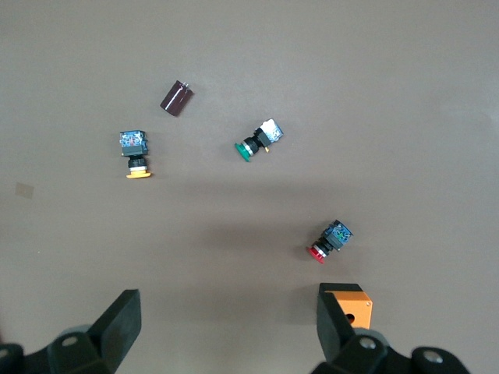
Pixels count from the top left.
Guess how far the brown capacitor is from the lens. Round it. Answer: approx. 49 centimetres
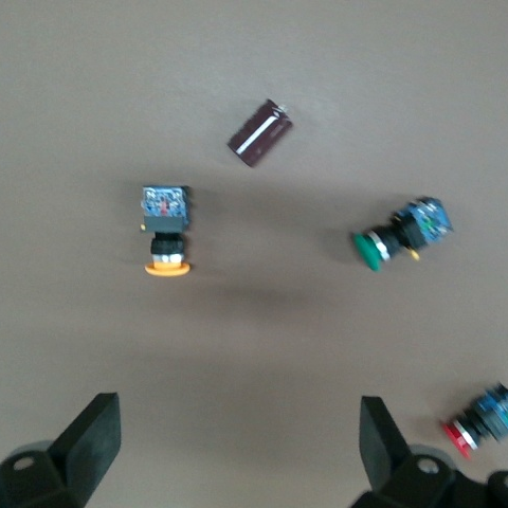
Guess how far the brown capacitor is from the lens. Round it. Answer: approx. 33 centimetres
